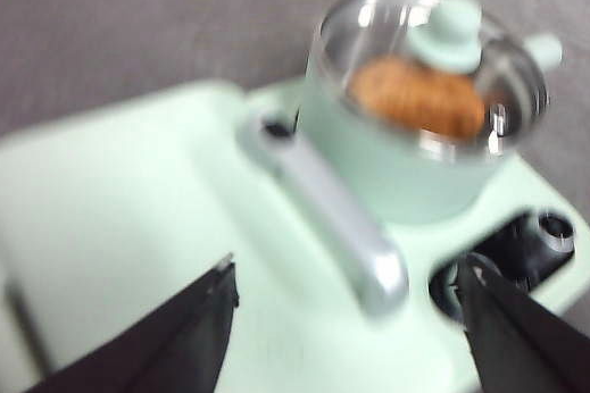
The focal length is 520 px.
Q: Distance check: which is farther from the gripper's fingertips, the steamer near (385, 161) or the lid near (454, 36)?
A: the lid
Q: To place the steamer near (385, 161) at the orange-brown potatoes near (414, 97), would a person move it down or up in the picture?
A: up
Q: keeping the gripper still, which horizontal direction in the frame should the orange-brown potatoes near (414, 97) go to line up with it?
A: left
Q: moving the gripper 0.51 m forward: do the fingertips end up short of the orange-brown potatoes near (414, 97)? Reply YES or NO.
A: NO
